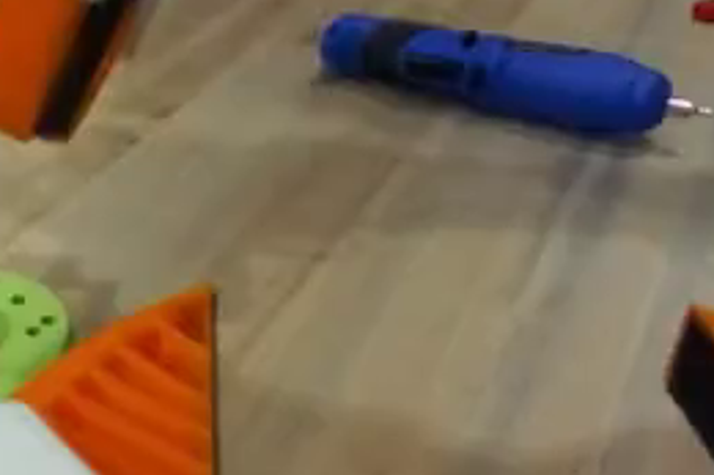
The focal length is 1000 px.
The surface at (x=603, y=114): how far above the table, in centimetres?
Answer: Approx. 2cm
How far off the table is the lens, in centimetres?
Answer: Approx. 29cm
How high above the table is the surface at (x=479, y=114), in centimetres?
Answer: Approx. 0cm
